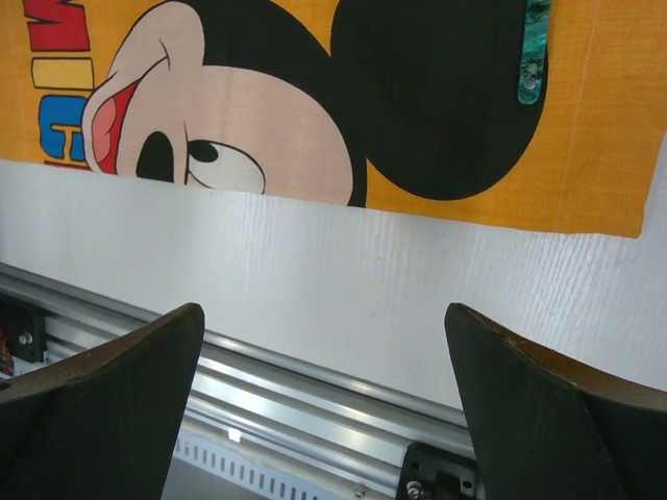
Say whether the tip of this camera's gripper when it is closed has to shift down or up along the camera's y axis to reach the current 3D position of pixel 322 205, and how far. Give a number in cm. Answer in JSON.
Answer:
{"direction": "up", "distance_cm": 5.6}

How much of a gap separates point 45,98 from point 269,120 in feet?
0.777

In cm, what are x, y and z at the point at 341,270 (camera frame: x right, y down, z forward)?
(0.6, 1.3, 31.5)

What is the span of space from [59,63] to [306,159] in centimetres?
25.4

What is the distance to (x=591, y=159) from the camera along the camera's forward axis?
0.239 metres

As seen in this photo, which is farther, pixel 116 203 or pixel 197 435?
pixel 197 435

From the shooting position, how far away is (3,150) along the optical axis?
1.353ft

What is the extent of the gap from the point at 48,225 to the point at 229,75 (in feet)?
0.866

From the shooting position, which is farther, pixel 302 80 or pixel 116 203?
pixel 116 203

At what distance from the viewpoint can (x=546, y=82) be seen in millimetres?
239

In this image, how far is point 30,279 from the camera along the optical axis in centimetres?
44.8

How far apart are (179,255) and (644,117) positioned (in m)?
0.351

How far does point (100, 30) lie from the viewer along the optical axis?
33.9 centimetres

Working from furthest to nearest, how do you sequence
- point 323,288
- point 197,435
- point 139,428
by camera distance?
point 197,435, point 323,288, point 139,428

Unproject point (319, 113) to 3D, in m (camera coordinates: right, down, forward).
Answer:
(-0.010, -0.100, 0.291)

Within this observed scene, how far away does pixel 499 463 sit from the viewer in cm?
10.0

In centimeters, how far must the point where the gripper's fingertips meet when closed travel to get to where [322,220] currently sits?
16.8

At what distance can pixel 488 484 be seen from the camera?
0.109 meters

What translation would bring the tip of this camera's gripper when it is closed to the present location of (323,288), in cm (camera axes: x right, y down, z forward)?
(-0.4, 0.7, 17.5)

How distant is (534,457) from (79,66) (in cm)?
43.2

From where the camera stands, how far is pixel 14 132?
401mm

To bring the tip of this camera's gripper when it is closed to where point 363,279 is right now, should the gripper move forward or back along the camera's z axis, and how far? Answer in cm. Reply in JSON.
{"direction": "forward", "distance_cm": 16.1}

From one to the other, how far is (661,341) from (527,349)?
0.734ft

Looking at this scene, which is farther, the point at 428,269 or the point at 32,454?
the point at 428,269

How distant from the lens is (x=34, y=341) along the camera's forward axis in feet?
1.476

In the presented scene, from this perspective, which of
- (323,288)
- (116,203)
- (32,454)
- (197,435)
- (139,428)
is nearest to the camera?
(32,454)

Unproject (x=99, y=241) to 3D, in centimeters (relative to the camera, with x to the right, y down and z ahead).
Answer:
(-22.9, -1.2, 39.6)
